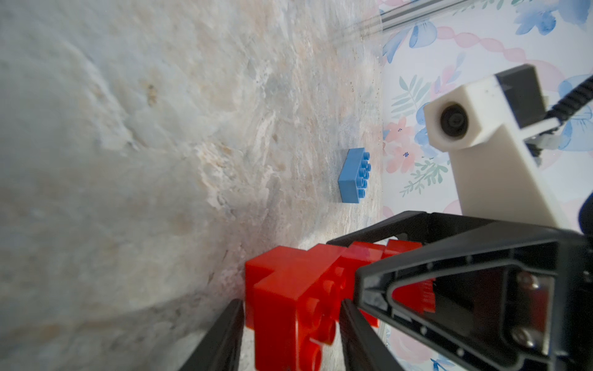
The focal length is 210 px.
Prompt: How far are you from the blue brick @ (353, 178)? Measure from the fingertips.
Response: 15.4cm

